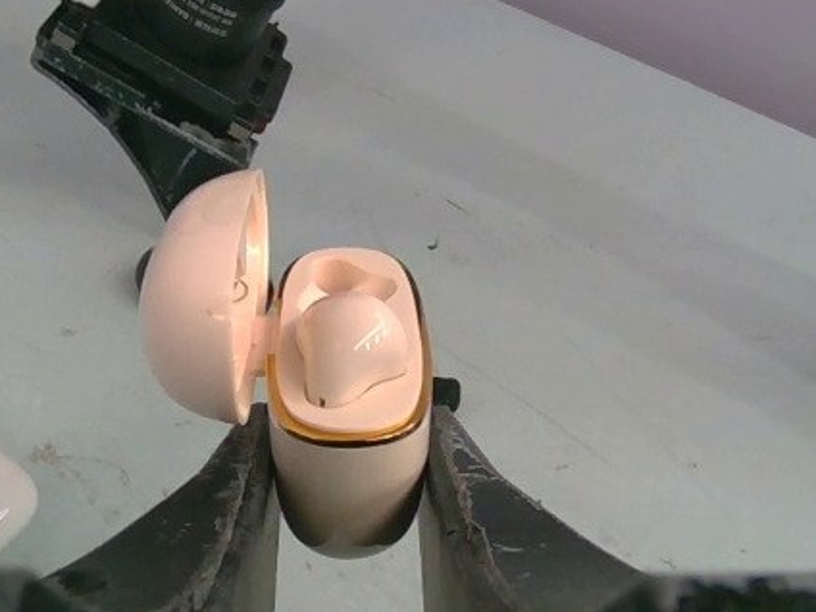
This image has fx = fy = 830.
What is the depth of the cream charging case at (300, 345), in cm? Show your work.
Real size ≈ 5.0 cm
Endpoints: (175, 207), (419, 477)
Apparent size = √((419 − 175)² + (477 − 207)²) = 364 px
Depth = focal length × real size ÷ apparent size = 830 × 5.0 ÷ 364 = 11.4 cm
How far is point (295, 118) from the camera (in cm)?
56.1
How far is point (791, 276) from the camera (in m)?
0.50
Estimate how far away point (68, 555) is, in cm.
29.9
